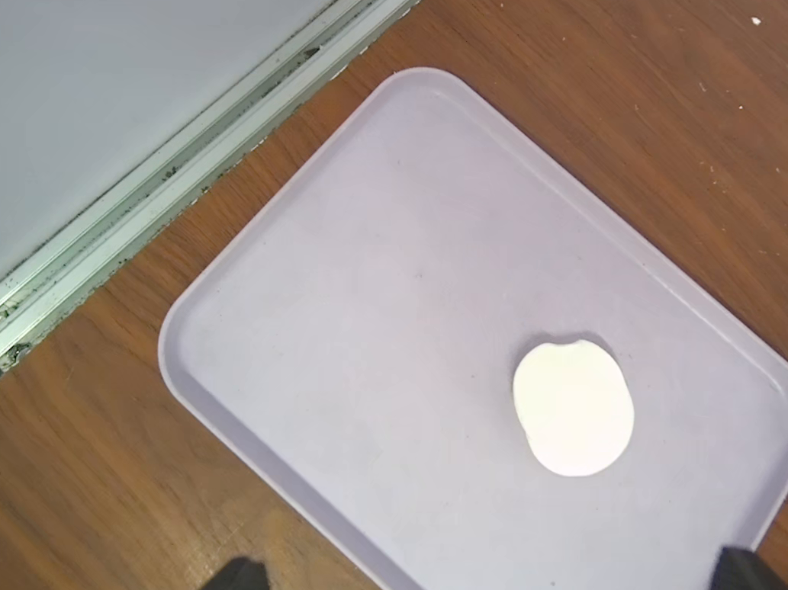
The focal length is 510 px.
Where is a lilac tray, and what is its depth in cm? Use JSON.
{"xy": [431, 252], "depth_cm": 30.0}
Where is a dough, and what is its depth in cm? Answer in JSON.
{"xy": [574, 402], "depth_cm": 28.7}
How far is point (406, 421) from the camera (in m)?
0.28
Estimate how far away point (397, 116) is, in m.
0.32
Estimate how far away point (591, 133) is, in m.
0.33
